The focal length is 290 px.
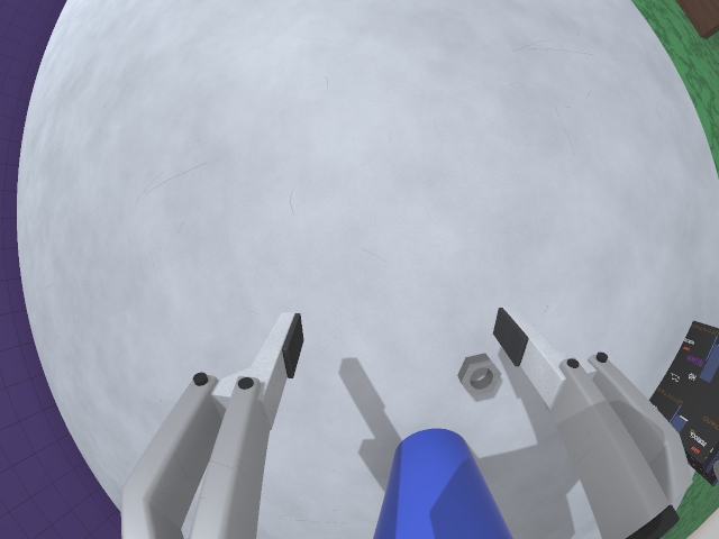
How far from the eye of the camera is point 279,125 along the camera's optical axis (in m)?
0.14

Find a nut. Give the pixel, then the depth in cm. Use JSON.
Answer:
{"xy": [482, 383], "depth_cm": 13.5}

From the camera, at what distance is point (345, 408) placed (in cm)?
15.2

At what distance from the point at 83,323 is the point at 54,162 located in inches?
8.03

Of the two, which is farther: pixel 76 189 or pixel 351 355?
pixel 76 189

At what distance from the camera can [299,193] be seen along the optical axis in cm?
14.6

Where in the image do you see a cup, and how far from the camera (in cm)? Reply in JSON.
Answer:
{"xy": [438, 492], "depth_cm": 9.0}

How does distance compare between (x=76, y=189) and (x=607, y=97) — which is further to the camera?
(x=76, y=189)

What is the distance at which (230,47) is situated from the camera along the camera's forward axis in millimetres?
145

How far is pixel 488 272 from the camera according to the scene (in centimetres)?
13.6

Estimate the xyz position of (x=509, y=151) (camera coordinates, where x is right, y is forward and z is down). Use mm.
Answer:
(79, 129, -63)

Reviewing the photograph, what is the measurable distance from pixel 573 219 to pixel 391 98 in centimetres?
12.0

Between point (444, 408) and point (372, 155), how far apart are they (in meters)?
0.14

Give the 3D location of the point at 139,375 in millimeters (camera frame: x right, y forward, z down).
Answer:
(-179, 175, 87)

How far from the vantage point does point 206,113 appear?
15.1cm

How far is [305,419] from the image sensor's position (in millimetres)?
156

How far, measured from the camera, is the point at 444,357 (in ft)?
0.47

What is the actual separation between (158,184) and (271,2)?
0.514 feet
